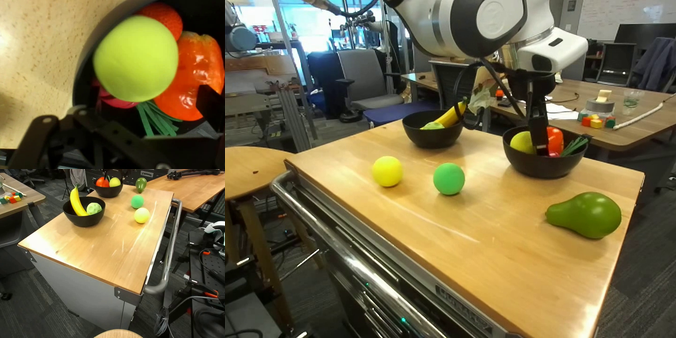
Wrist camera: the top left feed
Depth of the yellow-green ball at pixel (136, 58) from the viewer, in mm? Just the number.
132

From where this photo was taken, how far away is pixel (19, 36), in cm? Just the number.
16.7

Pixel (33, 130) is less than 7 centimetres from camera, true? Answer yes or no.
No.

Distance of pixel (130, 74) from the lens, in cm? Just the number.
13.6

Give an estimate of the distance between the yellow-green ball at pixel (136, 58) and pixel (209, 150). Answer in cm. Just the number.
7.4

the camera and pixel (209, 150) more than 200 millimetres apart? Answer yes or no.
No.

